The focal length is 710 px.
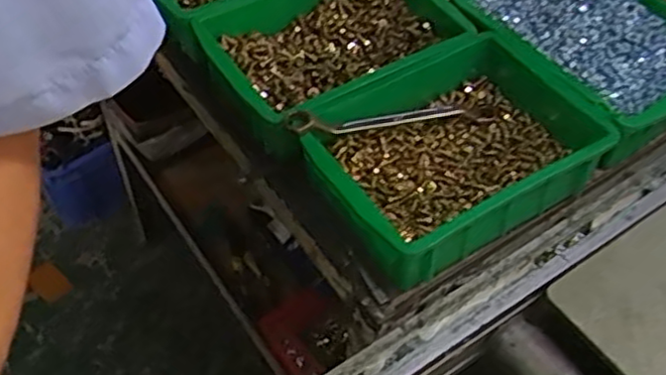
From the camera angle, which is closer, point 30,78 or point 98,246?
point 30,78

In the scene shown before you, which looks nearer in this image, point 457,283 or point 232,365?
point 457,283

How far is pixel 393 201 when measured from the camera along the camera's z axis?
0.648 metres

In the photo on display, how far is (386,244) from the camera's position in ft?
1.846

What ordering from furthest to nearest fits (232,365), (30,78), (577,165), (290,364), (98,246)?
(98,246), (232,365), (290,364), (577,165), (30,78)

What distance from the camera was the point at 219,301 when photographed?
1.414 m

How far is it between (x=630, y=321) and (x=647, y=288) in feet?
0.115

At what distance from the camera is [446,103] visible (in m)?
0.712

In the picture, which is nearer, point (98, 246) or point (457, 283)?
point (457, 283)

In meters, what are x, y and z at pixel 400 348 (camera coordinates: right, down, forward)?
(0.057, 0.135, 0.596)

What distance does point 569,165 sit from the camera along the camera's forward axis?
0.605 metres

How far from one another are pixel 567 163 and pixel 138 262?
42.36 inches

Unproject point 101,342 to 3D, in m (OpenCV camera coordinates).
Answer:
(-0.458, 0.307, 1.411)

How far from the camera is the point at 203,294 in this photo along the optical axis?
142.3 cm

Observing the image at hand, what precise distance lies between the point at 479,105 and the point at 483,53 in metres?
0.052

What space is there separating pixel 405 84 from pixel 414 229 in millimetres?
161

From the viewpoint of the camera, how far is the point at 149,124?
1.122 m

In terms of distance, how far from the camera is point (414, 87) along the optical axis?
2.336ft

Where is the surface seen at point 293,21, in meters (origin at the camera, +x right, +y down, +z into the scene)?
(-0.043, -0.184, 0.790)

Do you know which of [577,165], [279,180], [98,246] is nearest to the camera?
[577,165]

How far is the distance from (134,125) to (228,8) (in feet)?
1.378

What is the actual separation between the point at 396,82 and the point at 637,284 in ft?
0.957

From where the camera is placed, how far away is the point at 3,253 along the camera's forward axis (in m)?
0.338
